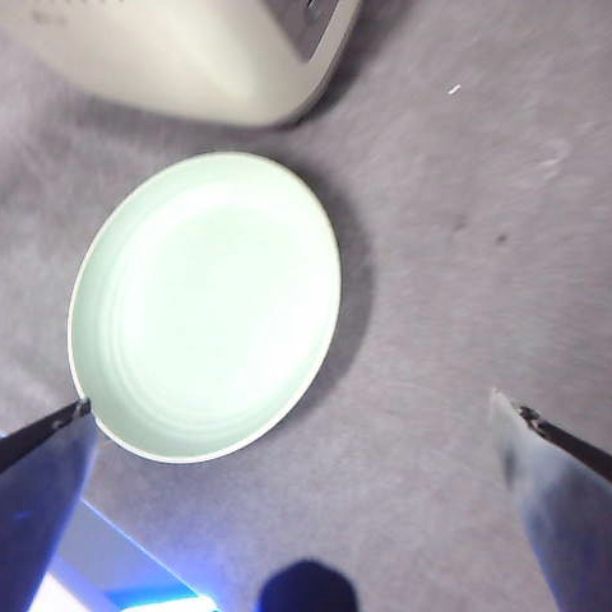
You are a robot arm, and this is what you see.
The left/right displacement of the plate at (205,307) relative to the tool tip is 6 cm left.
Relative to the camera, the plate at (205,307) sits at a depth of 38 cm.
